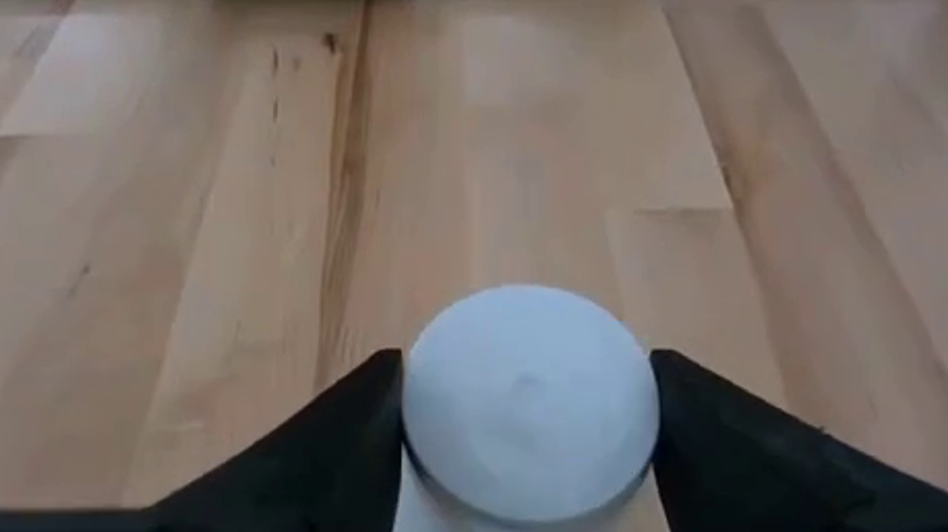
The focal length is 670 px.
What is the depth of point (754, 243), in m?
0.230
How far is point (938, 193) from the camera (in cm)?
24.5
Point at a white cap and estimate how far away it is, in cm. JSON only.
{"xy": [530, 381], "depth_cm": 9.8}
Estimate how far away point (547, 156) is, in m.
0.256
